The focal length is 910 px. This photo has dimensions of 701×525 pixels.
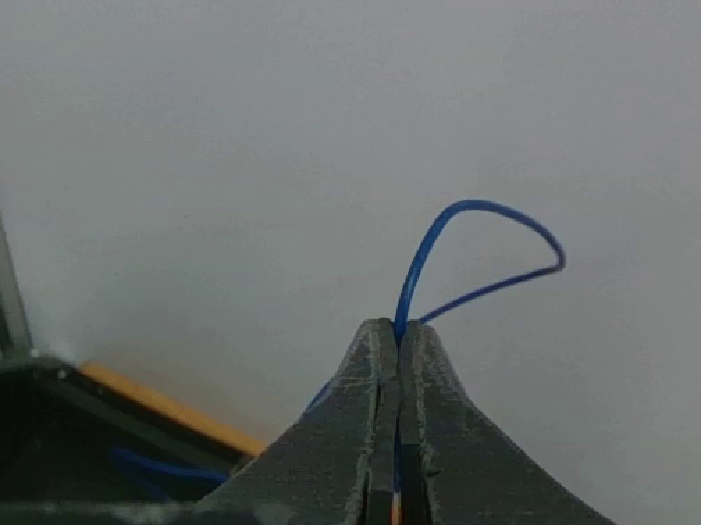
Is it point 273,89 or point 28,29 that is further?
point 28,29

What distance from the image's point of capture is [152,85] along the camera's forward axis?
291 millimetres

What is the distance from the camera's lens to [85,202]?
0.354 metres

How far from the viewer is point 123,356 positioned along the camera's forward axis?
0.435 m

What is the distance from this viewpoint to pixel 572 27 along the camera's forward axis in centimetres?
21.2

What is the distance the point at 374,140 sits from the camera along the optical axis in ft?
0.874

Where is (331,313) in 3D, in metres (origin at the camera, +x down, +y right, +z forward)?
(0.019, -0.007, 0.340)

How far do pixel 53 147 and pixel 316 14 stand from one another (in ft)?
0.459

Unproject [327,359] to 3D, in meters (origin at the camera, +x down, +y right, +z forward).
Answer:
(0.038, -0.009, 0.364)

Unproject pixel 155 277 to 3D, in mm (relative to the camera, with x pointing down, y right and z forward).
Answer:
(6, -79, 373)

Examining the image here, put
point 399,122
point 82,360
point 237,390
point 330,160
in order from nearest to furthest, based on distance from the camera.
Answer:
point 399,122 < point 330,160 < point 237,390 < point 82,360

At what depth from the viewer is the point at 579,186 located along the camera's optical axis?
246mm

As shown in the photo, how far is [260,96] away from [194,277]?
0.110 metres

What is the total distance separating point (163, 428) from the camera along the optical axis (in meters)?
0.395

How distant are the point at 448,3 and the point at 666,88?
0.057 m

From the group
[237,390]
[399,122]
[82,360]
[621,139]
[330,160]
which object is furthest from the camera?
[82,360]

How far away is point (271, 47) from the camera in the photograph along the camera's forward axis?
25.7 cm

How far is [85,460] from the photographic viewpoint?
419 mm

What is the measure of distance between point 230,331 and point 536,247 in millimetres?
155

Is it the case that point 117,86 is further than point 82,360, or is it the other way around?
point 82,360

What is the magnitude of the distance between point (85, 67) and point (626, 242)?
18.0 cm

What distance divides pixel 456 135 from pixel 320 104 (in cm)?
4.2

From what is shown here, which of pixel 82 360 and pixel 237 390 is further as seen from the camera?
pixel 82 360
